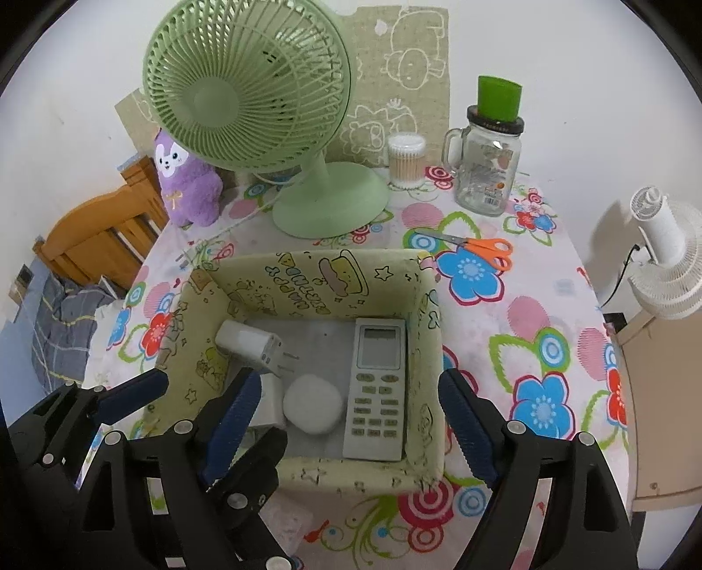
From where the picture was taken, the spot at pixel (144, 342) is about two hundred ninety-nine millimetres away.
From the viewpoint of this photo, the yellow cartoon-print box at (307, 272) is two hundred seven millimetres away.
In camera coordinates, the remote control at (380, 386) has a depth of two hundred four millimetres.
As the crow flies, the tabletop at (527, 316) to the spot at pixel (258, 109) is three hundred nineteen millimetres.
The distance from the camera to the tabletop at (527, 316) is two hundred forty-two millimetres.
